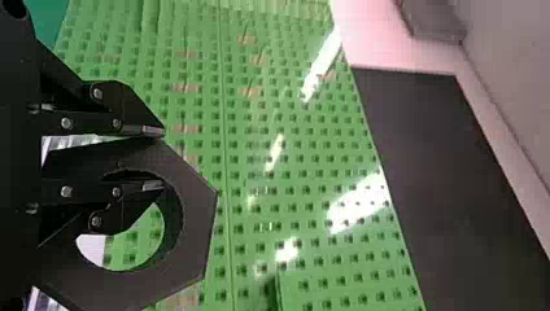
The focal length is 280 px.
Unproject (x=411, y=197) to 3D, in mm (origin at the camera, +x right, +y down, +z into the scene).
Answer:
(469, 137, 966)

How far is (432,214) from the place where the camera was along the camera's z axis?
3.119 feet

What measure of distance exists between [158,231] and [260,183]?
0.925ft

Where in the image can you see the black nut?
(197,220)

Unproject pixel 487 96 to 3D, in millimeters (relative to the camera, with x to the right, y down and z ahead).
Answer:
(1025, -300, 1348)

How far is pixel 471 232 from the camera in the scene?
37.37 inches

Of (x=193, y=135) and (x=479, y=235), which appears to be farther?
(x=479, y=235)

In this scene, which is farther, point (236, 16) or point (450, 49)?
point (450, 49)

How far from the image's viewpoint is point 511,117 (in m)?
1.262

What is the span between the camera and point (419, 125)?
3.728ft

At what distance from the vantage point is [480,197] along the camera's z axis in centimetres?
103.0

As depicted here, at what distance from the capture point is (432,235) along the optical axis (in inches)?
35.91

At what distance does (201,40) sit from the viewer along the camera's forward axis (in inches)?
38.75

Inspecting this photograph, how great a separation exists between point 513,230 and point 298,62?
0.974m

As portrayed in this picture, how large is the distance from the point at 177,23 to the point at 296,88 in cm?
48.8

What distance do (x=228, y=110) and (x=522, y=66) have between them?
51.77 inches

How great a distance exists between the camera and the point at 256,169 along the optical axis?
0.800m

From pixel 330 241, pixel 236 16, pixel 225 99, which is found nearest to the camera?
pixel 330 241
